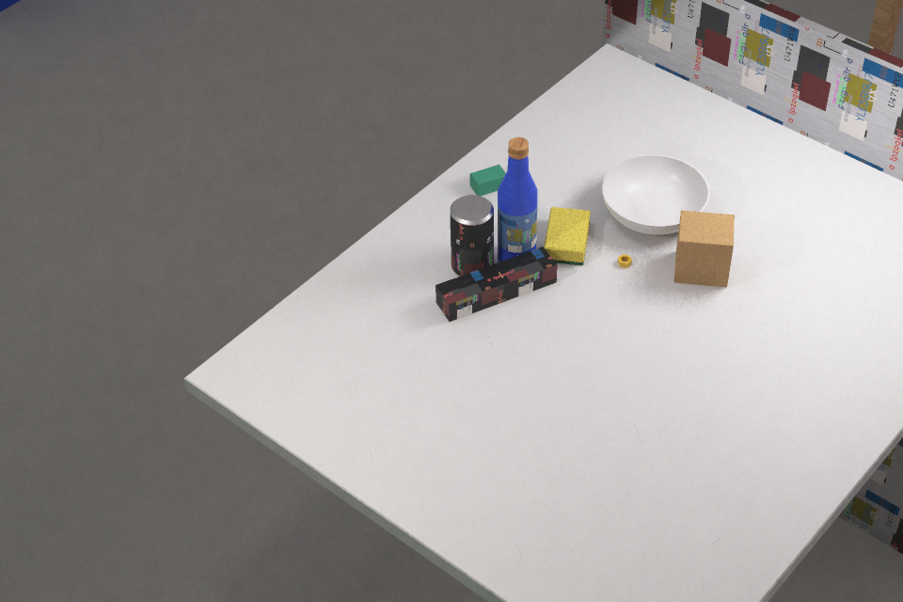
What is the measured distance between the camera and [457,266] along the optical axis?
2.375m

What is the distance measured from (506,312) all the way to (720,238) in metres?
0.337

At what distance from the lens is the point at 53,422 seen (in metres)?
3.346

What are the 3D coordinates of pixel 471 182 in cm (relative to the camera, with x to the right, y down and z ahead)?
(3.3, -19.2, 252.3)

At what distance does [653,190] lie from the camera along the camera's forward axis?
8.240 ft

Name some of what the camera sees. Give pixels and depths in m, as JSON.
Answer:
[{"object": "box", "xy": [704, 248], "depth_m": 2.313}, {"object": "sponge", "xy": [567, 235], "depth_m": 2.406}]

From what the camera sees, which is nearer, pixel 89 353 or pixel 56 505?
pixel 56 505

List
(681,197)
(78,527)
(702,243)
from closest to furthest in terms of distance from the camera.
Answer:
(702,243) → (681,197) → (78,527)

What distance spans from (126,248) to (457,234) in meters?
1.602

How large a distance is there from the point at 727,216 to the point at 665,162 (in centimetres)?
20.0

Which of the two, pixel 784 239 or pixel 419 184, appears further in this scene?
pixel 419 184

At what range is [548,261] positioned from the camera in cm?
235.4

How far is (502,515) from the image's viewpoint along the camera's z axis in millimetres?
2075

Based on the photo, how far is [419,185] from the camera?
151.91 inches

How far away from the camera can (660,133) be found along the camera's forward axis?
2.621m

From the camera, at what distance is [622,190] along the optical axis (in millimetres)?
2499

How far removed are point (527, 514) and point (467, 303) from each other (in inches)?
14.82

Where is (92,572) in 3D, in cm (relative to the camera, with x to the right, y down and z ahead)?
(-71.1, 53.8, 307.6)
